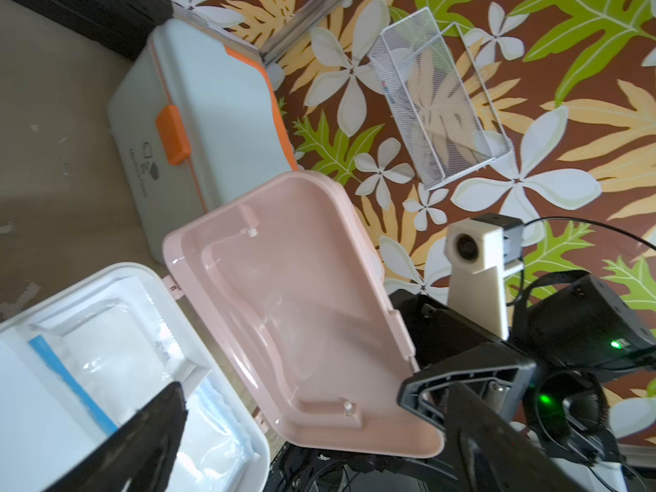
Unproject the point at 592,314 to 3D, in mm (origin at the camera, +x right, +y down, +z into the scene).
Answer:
(204, 50, 224)

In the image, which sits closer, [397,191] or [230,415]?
[230,415]

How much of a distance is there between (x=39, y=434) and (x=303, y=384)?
17.6cm

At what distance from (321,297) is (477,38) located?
1.945ft

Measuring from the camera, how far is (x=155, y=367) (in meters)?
0.212

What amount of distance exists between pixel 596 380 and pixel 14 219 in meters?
0.528

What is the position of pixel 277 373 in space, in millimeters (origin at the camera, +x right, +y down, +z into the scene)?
(-46, 108, 248)

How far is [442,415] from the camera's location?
0.171 m

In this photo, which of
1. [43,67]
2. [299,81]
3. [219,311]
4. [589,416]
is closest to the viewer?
[219,311]

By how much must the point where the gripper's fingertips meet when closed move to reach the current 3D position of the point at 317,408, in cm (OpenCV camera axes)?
(-0.6, 8.8, 15.6)

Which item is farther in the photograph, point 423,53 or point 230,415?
point 423,53

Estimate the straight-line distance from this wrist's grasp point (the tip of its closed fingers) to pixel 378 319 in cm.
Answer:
10.2

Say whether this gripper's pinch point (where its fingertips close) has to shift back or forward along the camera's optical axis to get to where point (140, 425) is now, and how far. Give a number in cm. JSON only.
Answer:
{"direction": "back", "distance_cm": 2.4}

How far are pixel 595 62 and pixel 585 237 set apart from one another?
10.72 inches

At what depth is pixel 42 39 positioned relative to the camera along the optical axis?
0.292 meters

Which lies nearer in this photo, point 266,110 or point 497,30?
point 266,110

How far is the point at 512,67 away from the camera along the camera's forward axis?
0.515 meters

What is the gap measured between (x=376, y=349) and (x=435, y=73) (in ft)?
1.890

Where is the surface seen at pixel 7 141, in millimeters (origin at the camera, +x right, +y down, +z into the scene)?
(-306, -93, 248)

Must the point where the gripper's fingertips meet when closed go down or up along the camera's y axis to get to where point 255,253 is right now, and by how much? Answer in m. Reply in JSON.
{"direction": "up", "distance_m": 0.044}

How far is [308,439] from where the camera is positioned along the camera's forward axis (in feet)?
0.825

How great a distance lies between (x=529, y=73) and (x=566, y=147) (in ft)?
0.459

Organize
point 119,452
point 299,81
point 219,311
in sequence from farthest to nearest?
point 299,81
point 219,311
point 119,452

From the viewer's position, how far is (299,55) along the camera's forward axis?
70.4cm

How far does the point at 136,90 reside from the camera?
28.7cm

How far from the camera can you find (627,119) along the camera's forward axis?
46.2 centimetres

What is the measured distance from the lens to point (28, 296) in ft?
0.771
